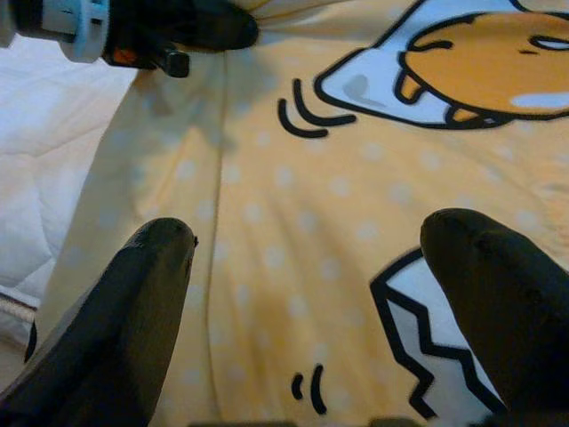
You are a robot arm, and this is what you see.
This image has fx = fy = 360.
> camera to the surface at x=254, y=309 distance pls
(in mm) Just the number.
188
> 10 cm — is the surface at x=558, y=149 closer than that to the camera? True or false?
false
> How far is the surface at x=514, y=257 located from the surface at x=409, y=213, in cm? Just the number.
12.9
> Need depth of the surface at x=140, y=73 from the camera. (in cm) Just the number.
25.2
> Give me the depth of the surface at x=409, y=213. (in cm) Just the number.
19.7
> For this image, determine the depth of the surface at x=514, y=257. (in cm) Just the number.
7.0
